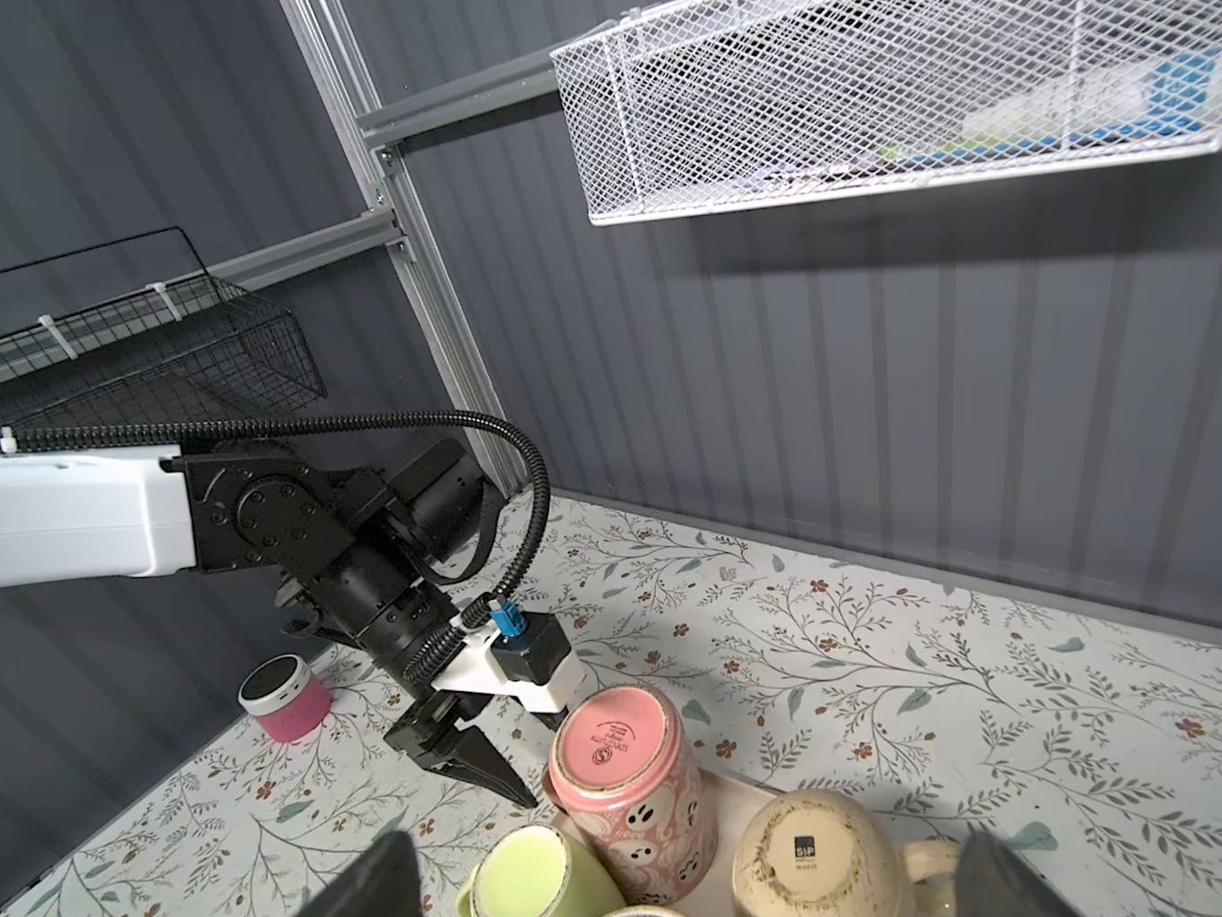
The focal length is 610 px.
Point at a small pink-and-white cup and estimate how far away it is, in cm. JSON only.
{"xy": [284, 698], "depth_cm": 58.6}
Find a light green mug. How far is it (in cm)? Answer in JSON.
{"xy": [536, 894], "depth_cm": 32.9}
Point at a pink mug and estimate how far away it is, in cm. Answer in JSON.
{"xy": [620, 773], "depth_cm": 35.3}
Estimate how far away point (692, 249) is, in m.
0.577
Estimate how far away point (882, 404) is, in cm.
54.8
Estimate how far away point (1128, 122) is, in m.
0.295
